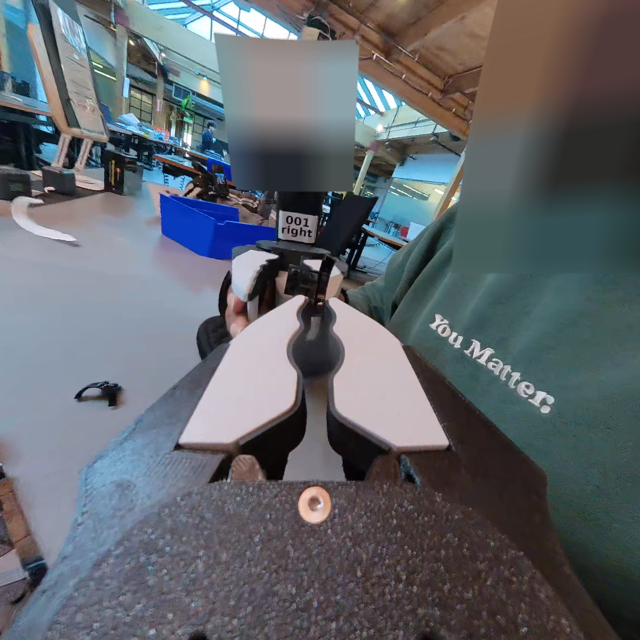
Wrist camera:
So how far away from us is the blue bin located at (x=207, y=225) in this picture in centimetres? Answer: 61.9 cm
Quick one: depth of the point at (x=59, y=228) in centimetres? Answer: 52.1 cm
dist the blue bin located at (x=207, y=225) to the point at (x=281, y=251) in centimetres? Answer: 46.5 cm
I want the one farther from the camera, the point at (x=291, y=0) or the point at (x=10, y=447). Answer: the point at (x=291, y=0)
Do you think the point at (x=428, y=9) or the point at (x=569, y=433) is closer to the camera? Answer: the point at (x=569, y=433)
Estimate depth: the point at (x=82, y=352). [centimetres] Answer: 27.3 cm
I'd like to know the distance between the point at (x=10, y=447) and the point at (x=569, y=433). [centimetres] Answer: 37.6 cm
